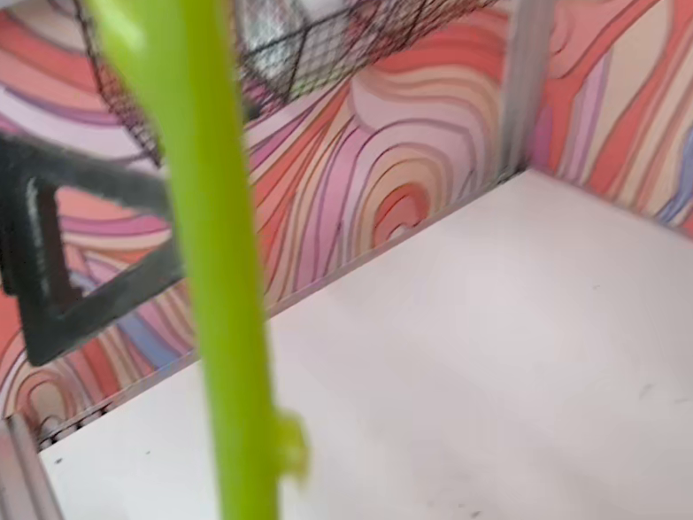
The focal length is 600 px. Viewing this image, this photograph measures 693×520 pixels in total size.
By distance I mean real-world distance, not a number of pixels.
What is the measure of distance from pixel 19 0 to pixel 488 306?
0.516 meters

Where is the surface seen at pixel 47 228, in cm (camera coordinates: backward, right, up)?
(-16.9, -9.0, 0.9)

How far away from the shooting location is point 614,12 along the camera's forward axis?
77.1cm

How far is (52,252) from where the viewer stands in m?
0.170

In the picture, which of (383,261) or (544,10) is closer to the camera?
(383,261)

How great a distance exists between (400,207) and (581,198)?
0.216m

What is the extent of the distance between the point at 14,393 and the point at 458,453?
0.454 metres

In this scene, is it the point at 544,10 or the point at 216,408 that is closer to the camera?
the point at 216,408

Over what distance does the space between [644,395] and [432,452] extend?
0.194 meters

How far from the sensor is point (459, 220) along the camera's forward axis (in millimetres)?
802

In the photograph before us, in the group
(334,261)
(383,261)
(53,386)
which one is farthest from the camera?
(334,261)

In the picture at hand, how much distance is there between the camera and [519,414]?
56.1cm

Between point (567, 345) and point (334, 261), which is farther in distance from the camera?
point (334, 261)

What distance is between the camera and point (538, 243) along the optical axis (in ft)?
2.487

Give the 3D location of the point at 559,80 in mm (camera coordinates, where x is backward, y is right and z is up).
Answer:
(-848, 255, 201)

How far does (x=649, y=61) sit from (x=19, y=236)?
74.6 cm

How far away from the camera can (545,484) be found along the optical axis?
506 mm

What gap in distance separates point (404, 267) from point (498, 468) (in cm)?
27.5

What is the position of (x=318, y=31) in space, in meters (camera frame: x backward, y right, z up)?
(-0.442, -0.025, 0.145)

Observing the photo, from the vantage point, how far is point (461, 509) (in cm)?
48.9

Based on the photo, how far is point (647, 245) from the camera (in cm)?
74.0

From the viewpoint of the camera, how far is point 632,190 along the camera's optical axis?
0.818m

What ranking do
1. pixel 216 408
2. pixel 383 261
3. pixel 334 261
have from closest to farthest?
pixel 216 408 → pixel 383 261 → pixel 334 261
